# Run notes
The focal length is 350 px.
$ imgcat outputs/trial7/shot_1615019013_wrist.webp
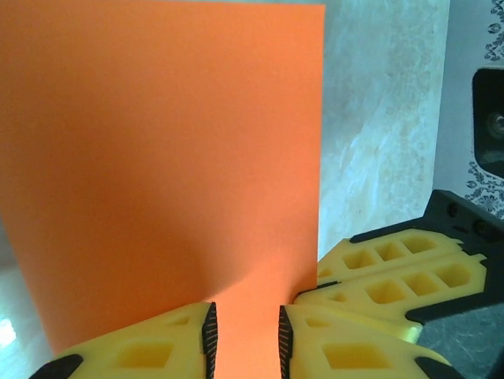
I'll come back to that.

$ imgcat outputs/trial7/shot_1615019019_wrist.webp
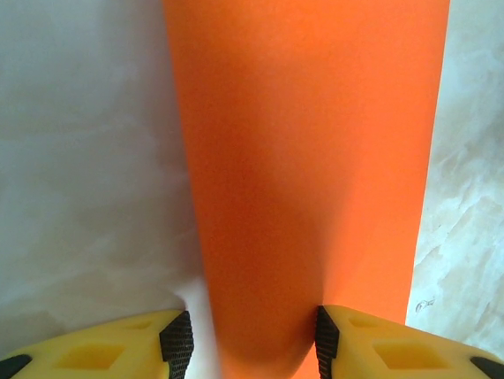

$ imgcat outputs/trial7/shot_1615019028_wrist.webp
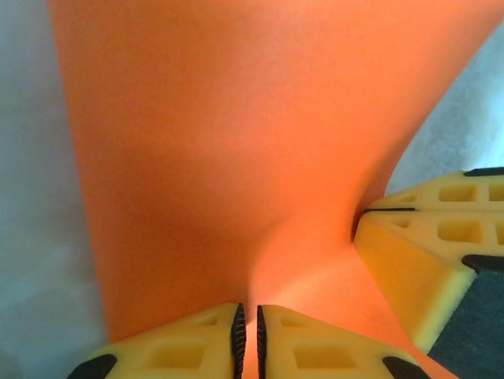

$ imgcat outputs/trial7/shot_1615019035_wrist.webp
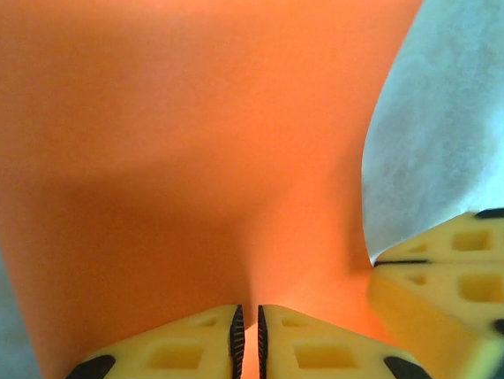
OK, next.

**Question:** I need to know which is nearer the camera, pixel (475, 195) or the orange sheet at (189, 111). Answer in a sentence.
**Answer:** Of pixel (475, 195) and the orange sheet at (189, 111), nearest the camera position is the orange sheet at (189, 111).

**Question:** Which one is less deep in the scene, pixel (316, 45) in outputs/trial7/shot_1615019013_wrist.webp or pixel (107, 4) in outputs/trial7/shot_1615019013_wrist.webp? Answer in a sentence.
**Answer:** Measured from the camera, the closer of pixel (316, 45) in outputs/trial7/shot_1615019013_wrist.webp and pixel (107, 4) in outputs/trial7/shot_1615019013_wrist.webp is pixel (107, 4) in outputs/trial7/shot_1615019013_wrist.webp.

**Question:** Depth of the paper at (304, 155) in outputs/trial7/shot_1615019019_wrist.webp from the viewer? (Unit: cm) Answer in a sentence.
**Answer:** The range from the camera to the paper at (304, 155) in outputs/trial7/shot_1615019019_wrist.webp is 8.9 centimetres.

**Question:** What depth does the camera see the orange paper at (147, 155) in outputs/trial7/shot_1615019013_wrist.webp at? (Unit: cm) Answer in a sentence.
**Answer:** The distance from the camera to the orange paper at (147, 155) in outputs/trial7/shot_1615019013_wrist.webp is 7.4 centimetres.

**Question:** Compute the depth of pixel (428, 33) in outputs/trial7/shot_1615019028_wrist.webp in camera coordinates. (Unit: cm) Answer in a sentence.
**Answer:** Pixel (428, 33) in outputs/trial7/shot_1615019028_wrist.webp appears at a camera distance of 11.6 centimetres.

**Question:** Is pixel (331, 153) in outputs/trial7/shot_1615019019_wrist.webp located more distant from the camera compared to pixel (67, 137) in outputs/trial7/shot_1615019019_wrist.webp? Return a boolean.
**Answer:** True

